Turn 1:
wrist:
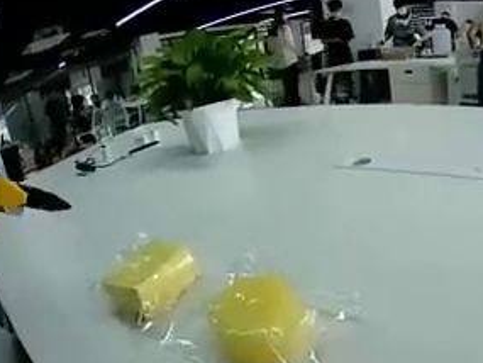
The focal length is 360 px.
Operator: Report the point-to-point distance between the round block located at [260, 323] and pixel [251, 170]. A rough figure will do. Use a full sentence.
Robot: In the real scene, the round block located at [260, 323] and pixel [251, 170] are separated by 50 centimeters, point to point.
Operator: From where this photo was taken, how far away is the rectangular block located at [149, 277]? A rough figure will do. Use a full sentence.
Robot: In this image, the depth of the rectangular block located at [149, 277] is roughly 36 centimeters.
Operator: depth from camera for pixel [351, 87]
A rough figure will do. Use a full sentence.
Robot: Along the camera's viewing axis, pixel [351, 87] is 392 centimeters out.
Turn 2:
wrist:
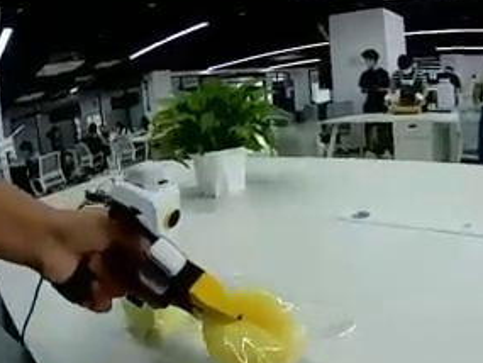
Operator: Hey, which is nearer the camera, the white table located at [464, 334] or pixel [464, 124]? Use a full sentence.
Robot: Between the white table located at [464, 334] and pixel [464, 124], the one closer to the camera is the white table located at [464, 334].
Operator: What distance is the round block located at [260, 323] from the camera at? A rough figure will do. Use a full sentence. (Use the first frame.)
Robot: The distance between the lens and the round block located at [260, 323] is 25 centimeters.
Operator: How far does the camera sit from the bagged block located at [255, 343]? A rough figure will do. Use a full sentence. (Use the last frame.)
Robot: From where the picture was taken, the bagged block located at [255, 343] is about 26 centimeters away.
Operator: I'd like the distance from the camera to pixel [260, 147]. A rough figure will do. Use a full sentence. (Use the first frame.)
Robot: The camera sees pixel [260, 147] at a depth of 93 centimeters.
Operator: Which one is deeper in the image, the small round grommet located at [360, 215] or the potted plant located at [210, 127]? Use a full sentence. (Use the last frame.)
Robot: Between the potted plant located at [210, 127] and the small round grommet located at [360, 215], the one lying at greater depth is the potted plant.
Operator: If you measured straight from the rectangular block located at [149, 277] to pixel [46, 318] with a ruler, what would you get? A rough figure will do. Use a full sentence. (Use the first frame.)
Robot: As the crow flies, the rectangular block located at [149, 277] to pixel [46, 318] is 18 centimeters.
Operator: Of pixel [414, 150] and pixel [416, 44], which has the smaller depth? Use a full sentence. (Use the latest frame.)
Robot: Of pixel [416, 44] and pixel [414, 150], the one nearer the lens is pixel [414, 150].
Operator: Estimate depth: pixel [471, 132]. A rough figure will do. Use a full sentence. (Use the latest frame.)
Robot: Pixel [471, 132] appears at a camera distance of 274 centimeters.
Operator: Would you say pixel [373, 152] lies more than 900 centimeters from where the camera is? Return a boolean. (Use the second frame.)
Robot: False
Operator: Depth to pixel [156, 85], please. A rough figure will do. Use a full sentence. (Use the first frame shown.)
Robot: The camera sees pixel [156, 85] at a depth of 90 centimeters.
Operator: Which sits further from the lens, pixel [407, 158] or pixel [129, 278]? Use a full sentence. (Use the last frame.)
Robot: Given pixel [129, 278] and pixel [407, 158], the farther one from the lens is pixel [407, 158].
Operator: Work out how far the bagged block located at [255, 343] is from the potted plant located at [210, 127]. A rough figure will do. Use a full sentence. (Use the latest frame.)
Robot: The vector from the bagged block located at [255, 343] to the potted plant located at [210, 127] has a length of 72 centimeters.
